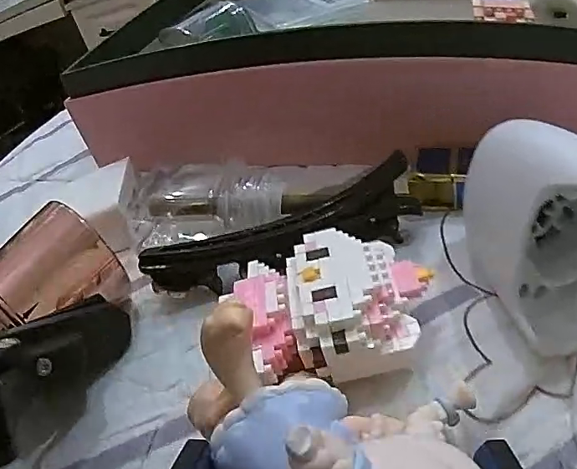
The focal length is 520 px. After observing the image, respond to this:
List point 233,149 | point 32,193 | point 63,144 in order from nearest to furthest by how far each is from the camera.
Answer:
point 233,149
point 32,193
point 63,144

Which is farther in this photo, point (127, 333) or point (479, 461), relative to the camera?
point (127, 333)

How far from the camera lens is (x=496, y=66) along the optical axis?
15.4 cm

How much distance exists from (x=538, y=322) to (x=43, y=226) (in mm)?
151

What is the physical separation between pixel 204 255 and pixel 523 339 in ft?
0.326

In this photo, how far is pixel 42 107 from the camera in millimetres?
1741

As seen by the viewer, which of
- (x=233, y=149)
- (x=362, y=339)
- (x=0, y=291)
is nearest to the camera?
(x=362, y=339)

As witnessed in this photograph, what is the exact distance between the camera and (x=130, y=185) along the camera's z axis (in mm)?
207

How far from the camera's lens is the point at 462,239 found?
0.523 ft

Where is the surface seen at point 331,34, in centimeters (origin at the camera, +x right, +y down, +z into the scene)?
(1.3, -7.0, 17.0)

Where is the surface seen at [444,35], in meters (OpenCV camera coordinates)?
(0.049, -0.067, 0.155)

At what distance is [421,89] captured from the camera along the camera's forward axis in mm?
170

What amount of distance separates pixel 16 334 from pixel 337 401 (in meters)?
0.090

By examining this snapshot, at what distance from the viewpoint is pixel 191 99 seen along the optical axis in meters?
0.206

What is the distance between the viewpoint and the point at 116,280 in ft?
0.528

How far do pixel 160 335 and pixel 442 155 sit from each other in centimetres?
11.3

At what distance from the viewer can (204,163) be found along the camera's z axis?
0.228 meters

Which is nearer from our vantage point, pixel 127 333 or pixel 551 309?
pixel 551 309

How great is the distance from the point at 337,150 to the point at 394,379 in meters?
0.101

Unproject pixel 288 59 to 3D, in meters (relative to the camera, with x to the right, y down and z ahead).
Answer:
(-0.001, -0.064, 0.182)

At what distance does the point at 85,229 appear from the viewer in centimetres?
15.8

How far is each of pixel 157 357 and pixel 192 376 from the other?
1.6 centimetres

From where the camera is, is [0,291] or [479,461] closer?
[479,461]
